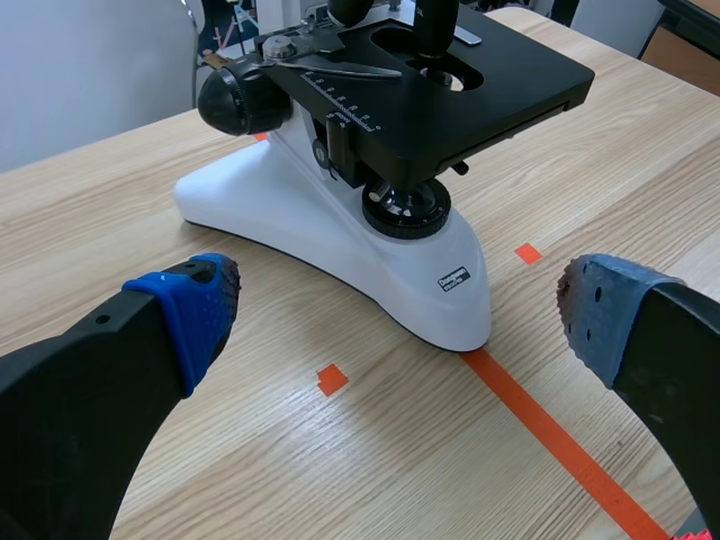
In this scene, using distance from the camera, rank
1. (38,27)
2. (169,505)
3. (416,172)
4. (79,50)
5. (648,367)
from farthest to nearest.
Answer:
1. (79,50)
2. (38,27)
3. (169,505)
4. (416,172)
5. (648,367)

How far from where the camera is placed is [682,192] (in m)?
0.467

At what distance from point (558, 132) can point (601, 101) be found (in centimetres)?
10.4

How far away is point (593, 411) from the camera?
31.6 centimetres

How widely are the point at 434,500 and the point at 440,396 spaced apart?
0.230 ft

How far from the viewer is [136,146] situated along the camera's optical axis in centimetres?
49.6

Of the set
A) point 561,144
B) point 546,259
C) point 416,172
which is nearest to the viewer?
point 416,172

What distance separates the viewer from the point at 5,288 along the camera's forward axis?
0.372 metres

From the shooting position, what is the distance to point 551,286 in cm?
38.5

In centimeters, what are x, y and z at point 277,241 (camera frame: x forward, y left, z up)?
(37.2, 7.3, 3.1)

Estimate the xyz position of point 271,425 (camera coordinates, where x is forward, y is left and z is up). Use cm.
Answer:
(30.4, 6.4, -10.2)

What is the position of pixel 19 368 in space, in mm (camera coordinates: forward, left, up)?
(62, 49, -13)

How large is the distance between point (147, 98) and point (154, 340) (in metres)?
1.516

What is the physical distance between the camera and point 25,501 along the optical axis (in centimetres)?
6.2

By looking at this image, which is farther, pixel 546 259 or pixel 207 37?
pixel 207 37

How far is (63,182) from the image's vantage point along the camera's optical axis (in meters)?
0.457

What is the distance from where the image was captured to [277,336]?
1.143ft

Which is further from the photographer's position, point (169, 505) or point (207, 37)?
point (207, 37)

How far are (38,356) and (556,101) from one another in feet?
0.801

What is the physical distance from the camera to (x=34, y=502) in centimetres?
6.3

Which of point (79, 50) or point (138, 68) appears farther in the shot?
point (138, 68)

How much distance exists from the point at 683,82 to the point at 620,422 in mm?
551
